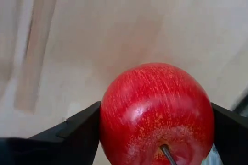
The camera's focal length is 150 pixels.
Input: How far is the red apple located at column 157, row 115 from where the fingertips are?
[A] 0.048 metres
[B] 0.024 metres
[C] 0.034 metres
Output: C
